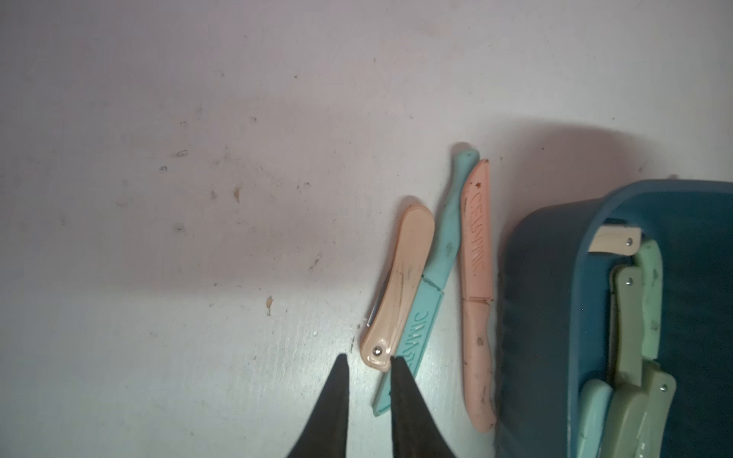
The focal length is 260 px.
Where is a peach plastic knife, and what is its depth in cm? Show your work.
Location: (477, 279)
Edges: (474, 168), (480, 432)
Size in the image = sqrt((480 - 474)^2 + (432 - 168)^2) = 264 px
Physical size: about 16.5 cm
Distance from the camera = focal length * physical size / size in the image = 260 * 16.5 / 264 = 16.2 cm
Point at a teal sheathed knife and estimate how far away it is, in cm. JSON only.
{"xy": [446, 242], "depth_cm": 16.3}
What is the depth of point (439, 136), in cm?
17.1
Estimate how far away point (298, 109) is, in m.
0.15
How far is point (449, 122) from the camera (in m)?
0.17
